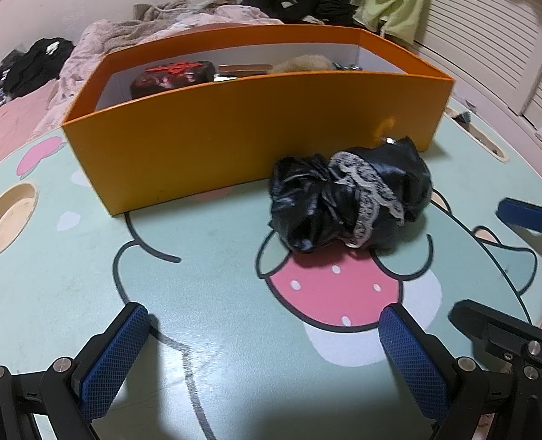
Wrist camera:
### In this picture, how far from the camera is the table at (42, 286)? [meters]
around 0.110 meters

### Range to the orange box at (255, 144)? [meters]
around 0.137 meters

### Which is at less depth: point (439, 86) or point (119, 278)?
point (119, 278)

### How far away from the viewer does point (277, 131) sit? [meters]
around 0.135 meters

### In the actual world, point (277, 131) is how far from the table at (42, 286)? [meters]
around 0.157 meters

